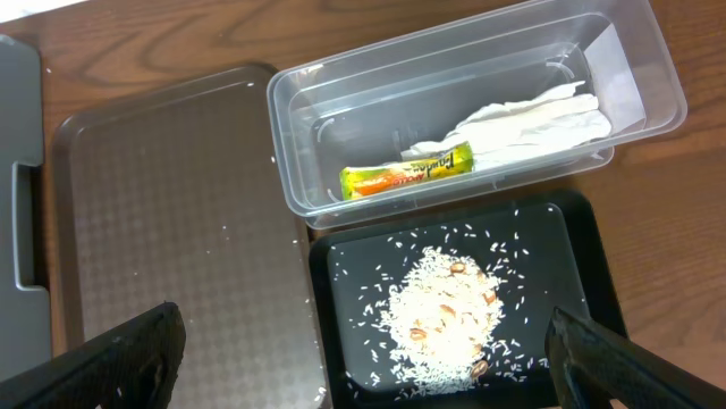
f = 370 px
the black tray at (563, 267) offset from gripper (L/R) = 19.9 cm to the right
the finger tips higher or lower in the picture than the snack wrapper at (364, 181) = lower
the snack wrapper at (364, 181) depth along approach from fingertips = 27.5 cm
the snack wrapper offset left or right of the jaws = 0.3 cm to the right
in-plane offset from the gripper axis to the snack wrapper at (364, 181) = 0.3 cm to the right, 6.3 cm down
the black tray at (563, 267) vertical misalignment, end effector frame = 13.7 cm down
